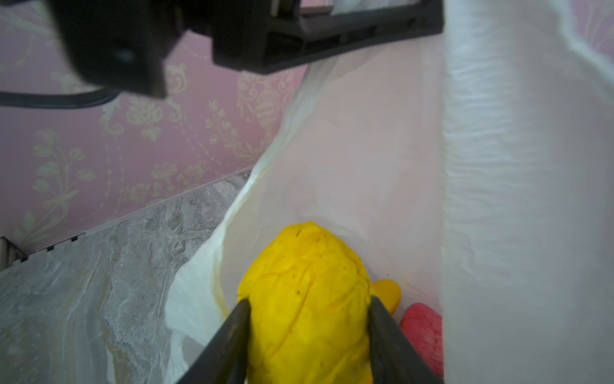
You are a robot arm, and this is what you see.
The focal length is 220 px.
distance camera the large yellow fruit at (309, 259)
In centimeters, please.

8.4 centimeters

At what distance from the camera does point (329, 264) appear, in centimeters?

8.4 centimeters

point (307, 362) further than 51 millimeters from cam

yep

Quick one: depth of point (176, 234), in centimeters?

38.9 centimeters

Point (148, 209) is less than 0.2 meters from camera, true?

nope

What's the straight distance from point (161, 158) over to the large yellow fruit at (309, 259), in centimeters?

49.6 centimeters

